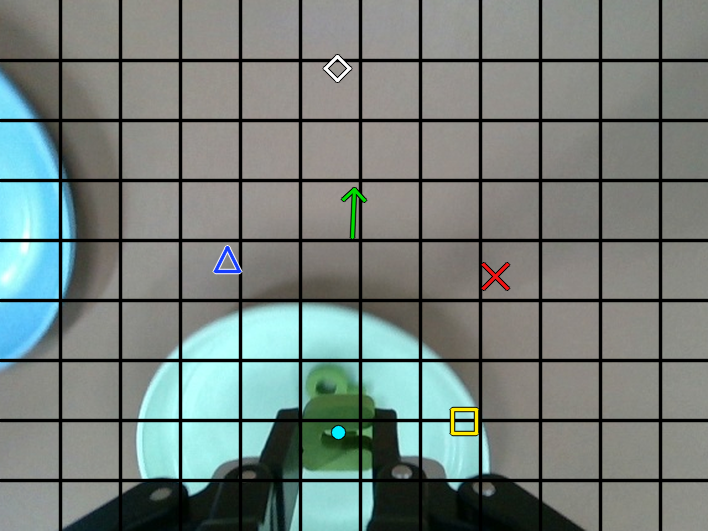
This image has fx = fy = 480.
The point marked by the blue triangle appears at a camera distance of 26.4 cm.
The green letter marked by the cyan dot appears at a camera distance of 14.7 cm.
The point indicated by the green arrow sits 24.7 cm from the camera.
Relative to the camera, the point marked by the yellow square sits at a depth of 25.2 cm.
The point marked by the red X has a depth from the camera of 25.3 cm.
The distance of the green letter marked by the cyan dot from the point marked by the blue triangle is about 14.5 cm.
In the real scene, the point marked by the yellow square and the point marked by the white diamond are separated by 19.1 cm, point to point.
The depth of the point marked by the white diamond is 23.1 cm.
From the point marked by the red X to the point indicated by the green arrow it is 8.8 cm.
